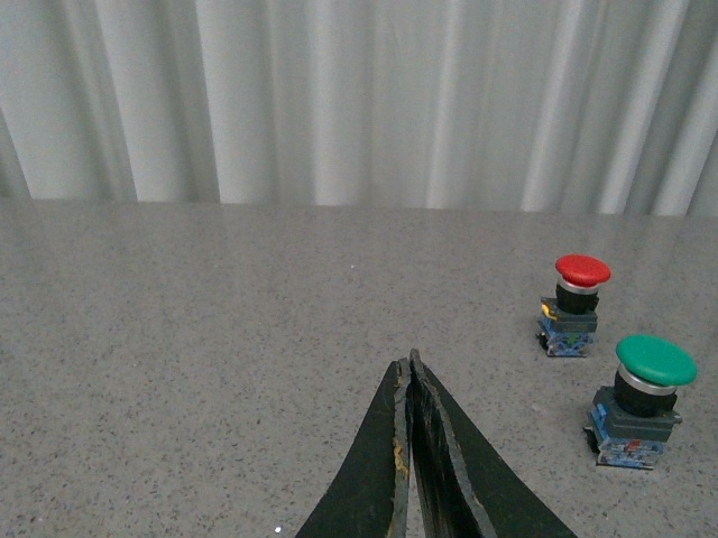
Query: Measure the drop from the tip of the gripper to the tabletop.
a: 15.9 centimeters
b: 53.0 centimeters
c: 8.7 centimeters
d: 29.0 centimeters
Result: a
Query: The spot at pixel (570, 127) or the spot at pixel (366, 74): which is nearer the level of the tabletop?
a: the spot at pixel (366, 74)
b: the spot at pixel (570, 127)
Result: b
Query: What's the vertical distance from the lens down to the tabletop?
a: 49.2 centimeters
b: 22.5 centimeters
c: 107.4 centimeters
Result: b
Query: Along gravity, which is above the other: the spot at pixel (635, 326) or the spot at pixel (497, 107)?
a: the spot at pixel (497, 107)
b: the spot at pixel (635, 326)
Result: a
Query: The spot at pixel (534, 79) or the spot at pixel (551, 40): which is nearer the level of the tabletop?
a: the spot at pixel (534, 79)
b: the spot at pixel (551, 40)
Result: a
